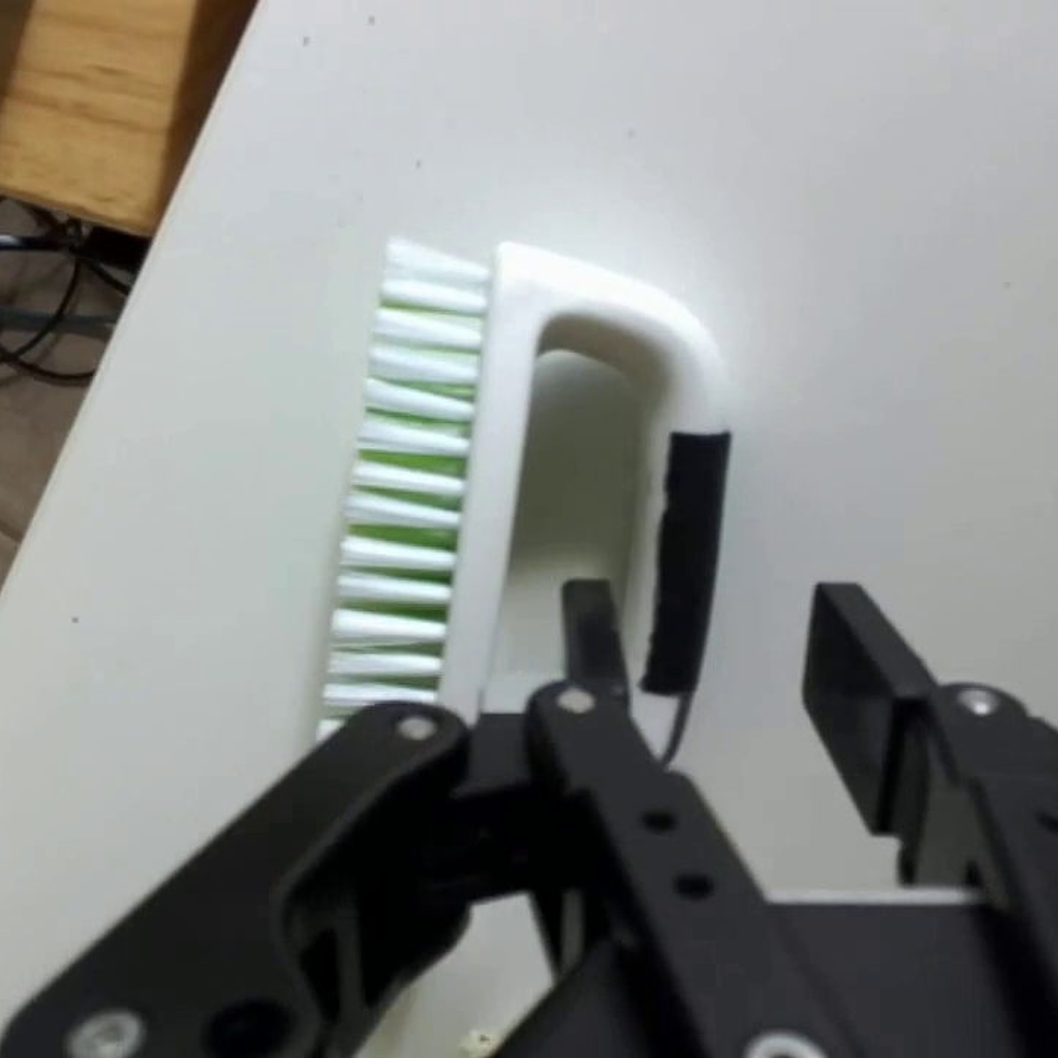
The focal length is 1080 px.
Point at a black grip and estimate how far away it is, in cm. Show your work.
Pixel: (692, 557)
Endpoints: (671, 695), (701, 434)
Size in the image = √((701 - 671)² + (695 - 434)²) = 263 px
Actual size ≈ 4.8 cm
Distance = focal length · actual size / size in the image = 1080 · 4.8 / 263 = 19.7 cm
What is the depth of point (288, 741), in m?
0.230
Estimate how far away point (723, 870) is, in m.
0.090
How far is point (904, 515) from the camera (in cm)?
20.1
